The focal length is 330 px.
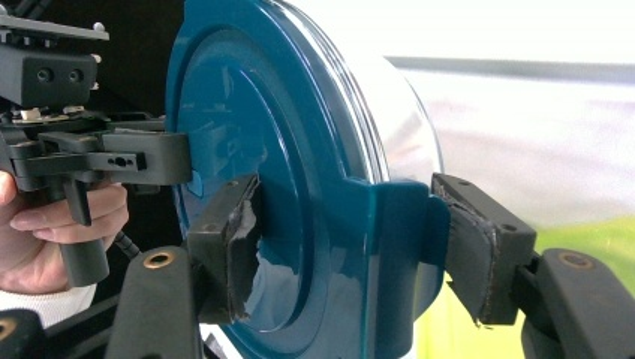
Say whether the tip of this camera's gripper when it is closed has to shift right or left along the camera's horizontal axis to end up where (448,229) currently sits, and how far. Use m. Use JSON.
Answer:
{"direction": "right", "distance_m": 0.025}

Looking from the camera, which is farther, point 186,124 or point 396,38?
point 396,38

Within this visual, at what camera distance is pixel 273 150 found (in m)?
0.090

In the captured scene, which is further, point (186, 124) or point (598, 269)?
point (186, 124)

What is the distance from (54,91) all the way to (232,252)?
0.210 meters

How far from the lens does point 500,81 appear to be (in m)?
0.354

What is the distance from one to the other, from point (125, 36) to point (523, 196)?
1.151m

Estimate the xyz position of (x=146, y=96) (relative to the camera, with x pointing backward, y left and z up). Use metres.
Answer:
(-1.100, 0.580, 0.281)

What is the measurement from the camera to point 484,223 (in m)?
0.072

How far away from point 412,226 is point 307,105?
0.122 feet

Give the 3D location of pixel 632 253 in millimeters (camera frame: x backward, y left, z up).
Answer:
(-204, -198, -47)

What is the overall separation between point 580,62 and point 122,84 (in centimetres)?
117.0

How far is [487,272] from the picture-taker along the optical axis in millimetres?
69

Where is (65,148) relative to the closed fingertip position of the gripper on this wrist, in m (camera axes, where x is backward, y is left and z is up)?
(-0.060, 0.143, 0.023)

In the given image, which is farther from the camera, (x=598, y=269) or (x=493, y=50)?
(x=493, y=50)

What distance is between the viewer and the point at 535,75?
333mm

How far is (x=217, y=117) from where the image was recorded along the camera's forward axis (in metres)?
0.125

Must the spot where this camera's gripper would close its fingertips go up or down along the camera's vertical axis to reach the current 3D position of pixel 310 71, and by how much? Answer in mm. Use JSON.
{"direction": "up", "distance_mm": 32}

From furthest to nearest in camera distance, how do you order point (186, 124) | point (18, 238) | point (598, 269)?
point (18, 238) → point (186, 124) → point (598, 269)

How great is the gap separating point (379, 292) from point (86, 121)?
8.64 inches

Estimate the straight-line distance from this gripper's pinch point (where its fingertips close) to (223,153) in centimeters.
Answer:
5.0

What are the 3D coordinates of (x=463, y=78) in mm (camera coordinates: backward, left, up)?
(-384, -174, 119)

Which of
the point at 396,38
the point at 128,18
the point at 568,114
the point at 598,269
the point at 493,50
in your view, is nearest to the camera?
the point at 598,269

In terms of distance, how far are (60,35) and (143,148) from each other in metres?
0.114

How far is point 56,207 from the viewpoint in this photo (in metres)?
0.223

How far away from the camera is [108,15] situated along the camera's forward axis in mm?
958

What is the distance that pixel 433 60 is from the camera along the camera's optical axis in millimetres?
427
